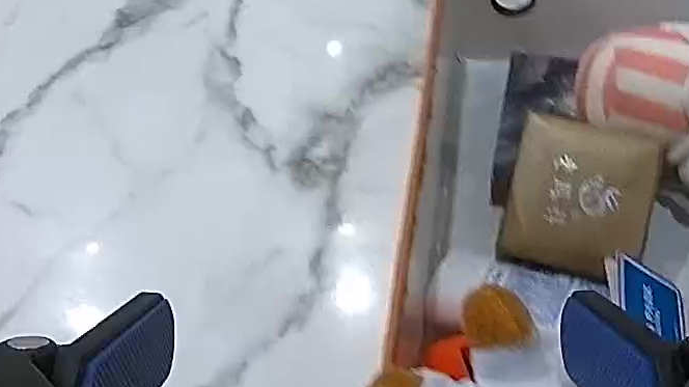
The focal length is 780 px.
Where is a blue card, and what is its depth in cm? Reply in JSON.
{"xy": [649, 295], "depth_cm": 26.1}
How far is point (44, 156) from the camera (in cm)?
40.6
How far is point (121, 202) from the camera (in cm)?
37.9
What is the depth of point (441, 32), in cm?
28.0
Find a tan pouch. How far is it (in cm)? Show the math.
Location: (585, 187)
Opposite edges: (563, 268), (598, 127)
Apparent span = sqrt((598 - 563)^2 + (268 - 127)^2) = 145 px
Physical span ≈ 5.7 cm
Depth = focal length * physical span / apparent span = 780 * 5.7 / 145 = 30.7 cm
